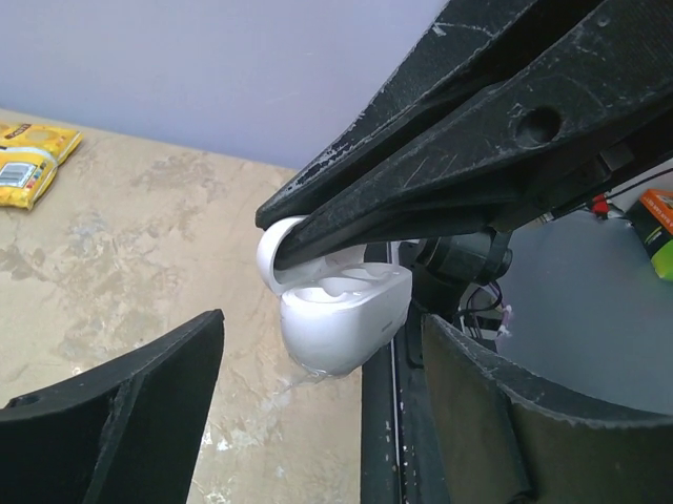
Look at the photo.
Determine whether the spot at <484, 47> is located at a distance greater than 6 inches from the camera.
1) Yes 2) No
2
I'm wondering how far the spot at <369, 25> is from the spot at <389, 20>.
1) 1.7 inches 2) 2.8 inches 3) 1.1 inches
3
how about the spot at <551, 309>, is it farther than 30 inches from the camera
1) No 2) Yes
1
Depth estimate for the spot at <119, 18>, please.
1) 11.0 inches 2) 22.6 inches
2
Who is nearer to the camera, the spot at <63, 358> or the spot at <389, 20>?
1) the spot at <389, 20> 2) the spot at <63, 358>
2
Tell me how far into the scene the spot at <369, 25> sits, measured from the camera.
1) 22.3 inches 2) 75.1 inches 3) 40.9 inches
1
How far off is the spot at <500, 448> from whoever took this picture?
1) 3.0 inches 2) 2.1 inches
1
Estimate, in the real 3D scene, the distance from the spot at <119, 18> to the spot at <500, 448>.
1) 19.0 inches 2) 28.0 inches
2
